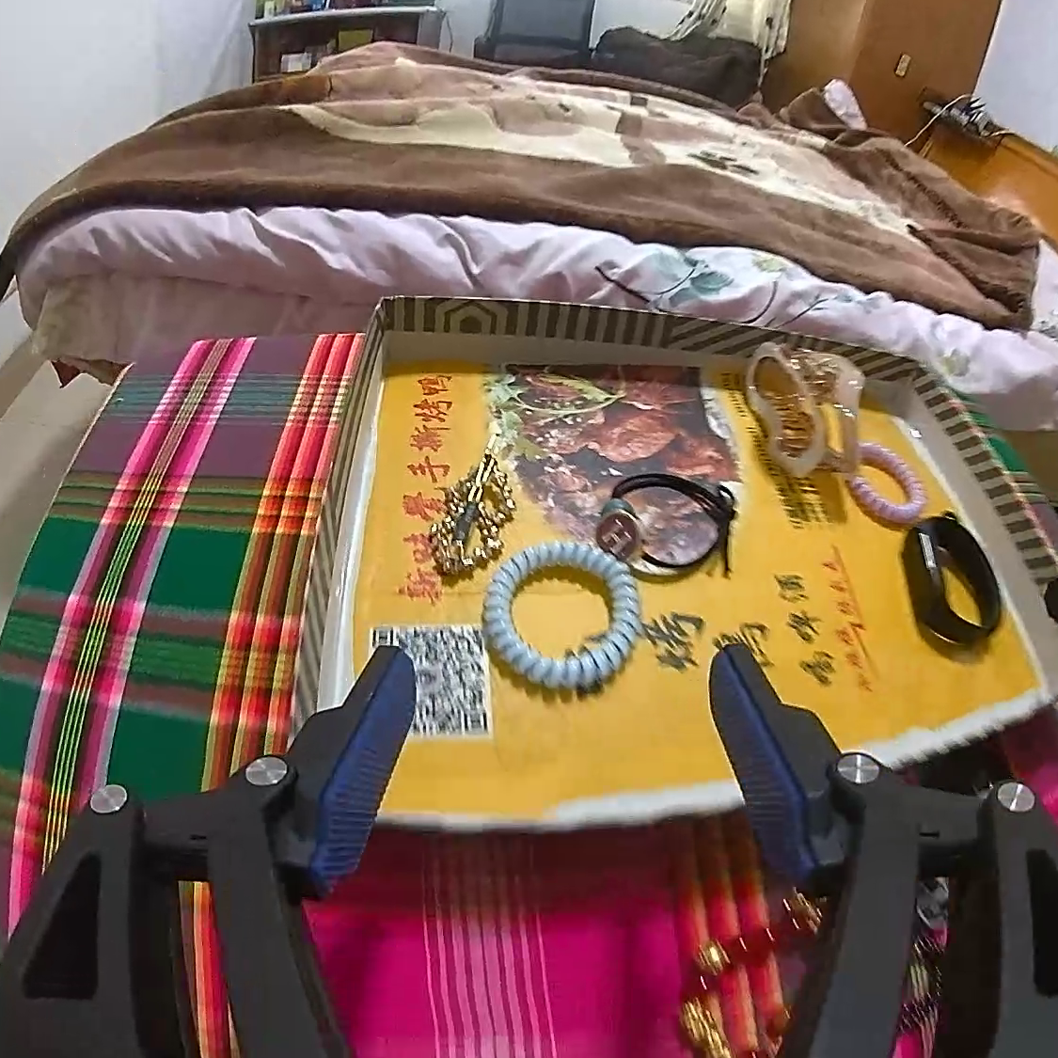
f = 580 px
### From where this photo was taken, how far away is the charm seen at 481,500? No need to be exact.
22 cm

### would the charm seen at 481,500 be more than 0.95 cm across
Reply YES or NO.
YES

